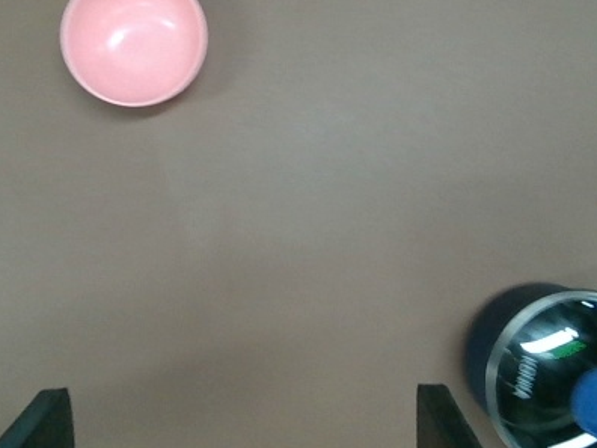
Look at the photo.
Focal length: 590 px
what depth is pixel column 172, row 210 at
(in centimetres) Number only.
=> 60.1
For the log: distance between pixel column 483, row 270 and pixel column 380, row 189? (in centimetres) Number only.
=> 13.7
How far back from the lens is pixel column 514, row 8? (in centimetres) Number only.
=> 60.7
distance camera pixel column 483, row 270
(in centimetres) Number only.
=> 61.8
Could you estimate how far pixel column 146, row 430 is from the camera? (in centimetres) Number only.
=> 61.0
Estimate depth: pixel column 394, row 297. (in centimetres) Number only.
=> 61.4
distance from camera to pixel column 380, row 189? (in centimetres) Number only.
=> 60.9
